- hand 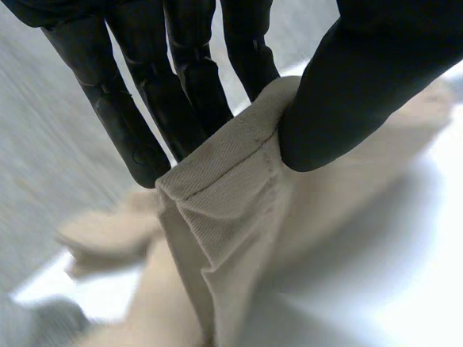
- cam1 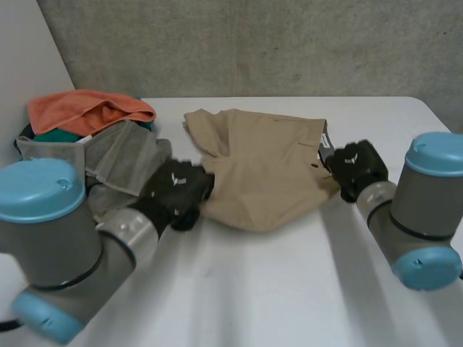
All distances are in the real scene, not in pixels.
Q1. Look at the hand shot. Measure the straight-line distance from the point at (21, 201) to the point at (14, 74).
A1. ~0.232 m

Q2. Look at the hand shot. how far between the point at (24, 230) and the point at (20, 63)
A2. ~0.306 m

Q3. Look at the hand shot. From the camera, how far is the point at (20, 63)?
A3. ~0.574 m

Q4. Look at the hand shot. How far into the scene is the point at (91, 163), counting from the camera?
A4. ~0.643 m

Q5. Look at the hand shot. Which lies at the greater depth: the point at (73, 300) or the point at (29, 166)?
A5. The point at (29, 166)

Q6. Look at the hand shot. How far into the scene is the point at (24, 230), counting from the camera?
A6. ~0.573 m

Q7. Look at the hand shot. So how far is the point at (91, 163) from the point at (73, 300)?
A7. ~0.323 m

